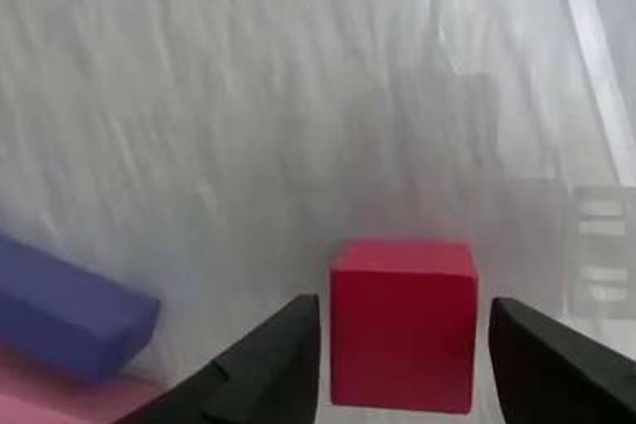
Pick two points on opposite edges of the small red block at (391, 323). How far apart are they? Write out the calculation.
True size ~ 2.9 cm
Edges: (329, 321), (476, 328)
Size in pixels = sqrt((476 - 329)**2 + (328 - 321)**2) = 147 px
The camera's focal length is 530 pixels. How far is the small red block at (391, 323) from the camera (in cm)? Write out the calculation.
Depth = focal length * true size / size in pixels = 530 * 2.9 / 147 = 10.5 cm
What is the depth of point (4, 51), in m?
0.140
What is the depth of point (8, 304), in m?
0.125
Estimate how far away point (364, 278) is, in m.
0.103
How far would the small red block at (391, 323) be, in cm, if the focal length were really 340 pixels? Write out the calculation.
Depth = focal length * true size / size in pixels = 340 * 2.9 / 147 = 6.7 cm
